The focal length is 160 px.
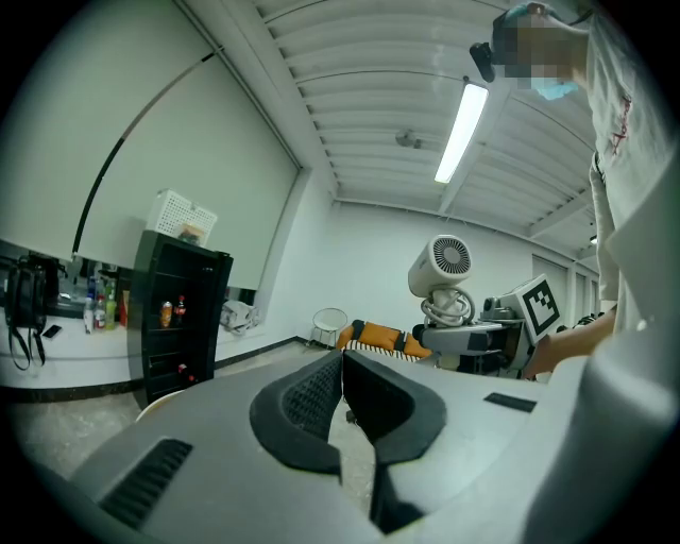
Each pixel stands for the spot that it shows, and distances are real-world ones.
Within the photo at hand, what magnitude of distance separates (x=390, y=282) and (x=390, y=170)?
1.746 meters

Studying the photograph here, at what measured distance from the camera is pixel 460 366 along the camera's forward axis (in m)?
0.159

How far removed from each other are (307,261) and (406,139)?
6.739ft

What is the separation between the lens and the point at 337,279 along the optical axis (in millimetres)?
2740

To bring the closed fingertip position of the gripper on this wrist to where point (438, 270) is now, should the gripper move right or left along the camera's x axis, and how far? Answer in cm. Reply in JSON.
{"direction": "right", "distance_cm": 10.9}

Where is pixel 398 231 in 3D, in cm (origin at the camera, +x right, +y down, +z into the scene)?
(100.0, -69.2, 268.1)

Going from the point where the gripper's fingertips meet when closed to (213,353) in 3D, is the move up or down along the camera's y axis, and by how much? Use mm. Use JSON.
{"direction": "down", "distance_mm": 421}

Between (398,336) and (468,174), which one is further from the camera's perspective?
(398,336)

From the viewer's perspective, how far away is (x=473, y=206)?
7.247 ft

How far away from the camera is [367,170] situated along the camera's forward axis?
7.418ft

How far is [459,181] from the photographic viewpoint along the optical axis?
64.64 inches

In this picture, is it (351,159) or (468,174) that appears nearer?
(468,174)

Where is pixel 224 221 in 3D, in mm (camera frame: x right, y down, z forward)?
(-1058, -445, 1236)

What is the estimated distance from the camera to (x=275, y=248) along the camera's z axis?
190.9cm

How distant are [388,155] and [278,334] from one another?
9.501ft

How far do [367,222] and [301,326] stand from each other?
7.230 ft

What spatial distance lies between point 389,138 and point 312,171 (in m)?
1.114

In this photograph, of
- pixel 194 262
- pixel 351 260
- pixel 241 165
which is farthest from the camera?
pixel 351 260

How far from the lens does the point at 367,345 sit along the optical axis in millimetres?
2083

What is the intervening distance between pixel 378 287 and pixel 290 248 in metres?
1.505

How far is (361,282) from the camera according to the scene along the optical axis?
8.721 ft

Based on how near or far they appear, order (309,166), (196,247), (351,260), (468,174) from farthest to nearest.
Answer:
(351,260)
(309,166)
(468,174)
(196,247)

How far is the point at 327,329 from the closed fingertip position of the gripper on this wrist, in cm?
230.5

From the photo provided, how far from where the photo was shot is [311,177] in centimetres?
208.3

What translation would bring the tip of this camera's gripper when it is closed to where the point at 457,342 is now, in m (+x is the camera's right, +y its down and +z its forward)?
(0.118, 0.025, 0.035)

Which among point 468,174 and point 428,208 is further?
point 428,208

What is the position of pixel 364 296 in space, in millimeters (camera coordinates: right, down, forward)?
(383, 436, 2609)
